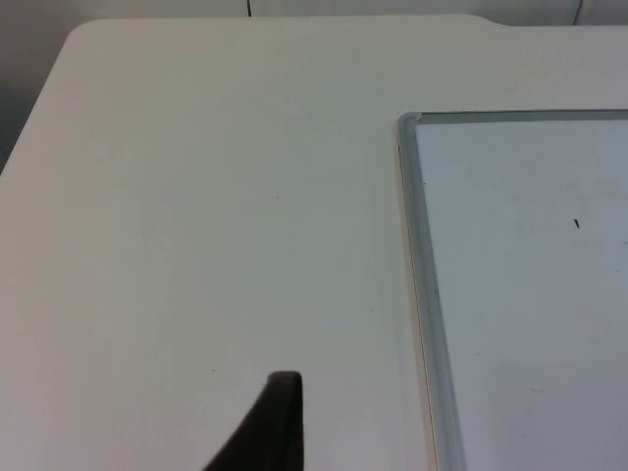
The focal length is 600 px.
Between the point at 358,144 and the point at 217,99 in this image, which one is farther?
the point at 217,99

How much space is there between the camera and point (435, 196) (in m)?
0.54

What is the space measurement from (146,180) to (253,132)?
0.379 feet

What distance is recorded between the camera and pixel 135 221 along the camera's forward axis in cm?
52.0

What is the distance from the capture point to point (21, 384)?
16.55 inches

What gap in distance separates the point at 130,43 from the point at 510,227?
0.48m

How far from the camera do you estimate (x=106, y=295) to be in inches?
18.45

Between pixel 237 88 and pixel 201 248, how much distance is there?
22.6 centimetres

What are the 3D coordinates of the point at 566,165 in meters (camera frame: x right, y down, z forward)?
(0.229, -0.075, 0.558)

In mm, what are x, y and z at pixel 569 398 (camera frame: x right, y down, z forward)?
(169, 102, 407)

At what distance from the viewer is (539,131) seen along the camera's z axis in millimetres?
591

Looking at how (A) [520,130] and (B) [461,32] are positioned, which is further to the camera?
(B) [461,32]

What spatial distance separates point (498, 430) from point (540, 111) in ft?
1.15

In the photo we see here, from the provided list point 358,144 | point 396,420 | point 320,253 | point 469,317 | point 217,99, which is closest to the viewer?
point 396,420

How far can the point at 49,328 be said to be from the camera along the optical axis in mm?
450

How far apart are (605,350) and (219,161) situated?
0.36m

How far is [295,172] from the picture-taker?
22.04 inches

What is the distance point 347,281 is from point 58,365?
0.22m

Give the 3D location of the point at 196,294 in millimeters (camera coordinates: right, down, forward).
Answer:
(-94, 38, 468)

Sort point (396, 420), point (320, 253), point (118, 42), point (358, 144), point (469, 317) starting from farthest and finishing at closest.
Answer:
point (118, 42)
point (358, 144)
point (320, 253)
point (469, 317)
point (396, 420)

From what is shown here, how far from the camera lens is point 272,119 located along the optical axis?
0.61 m

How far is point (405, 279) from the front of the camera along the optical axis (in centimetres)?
47.6

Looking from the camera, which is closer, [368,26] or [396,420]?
[396,420]
